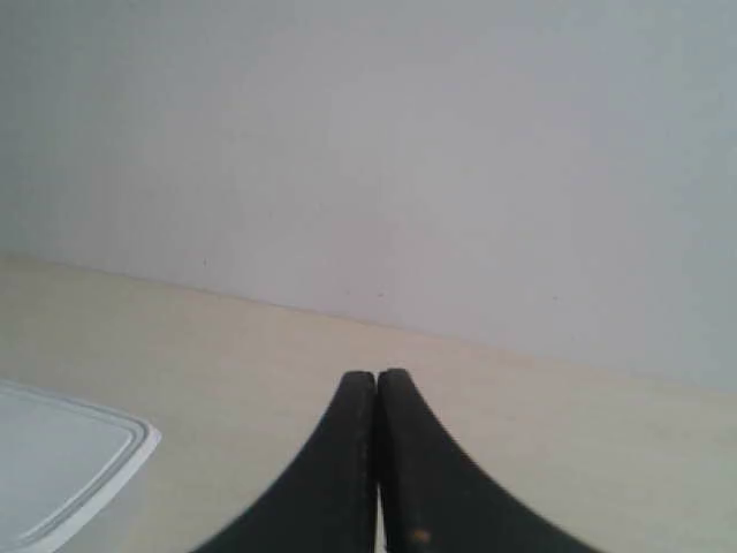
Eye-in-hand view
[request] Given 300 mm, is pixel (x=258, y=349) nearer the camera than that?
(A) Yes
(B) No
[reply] (B) No
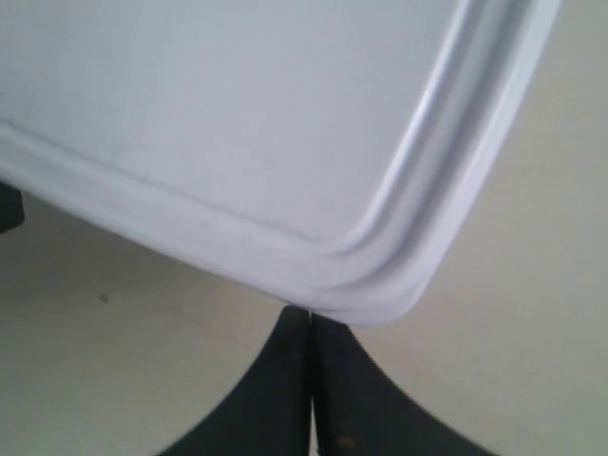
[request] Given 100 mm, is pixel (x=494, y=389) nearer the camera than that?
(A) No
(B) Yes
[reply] (A) No
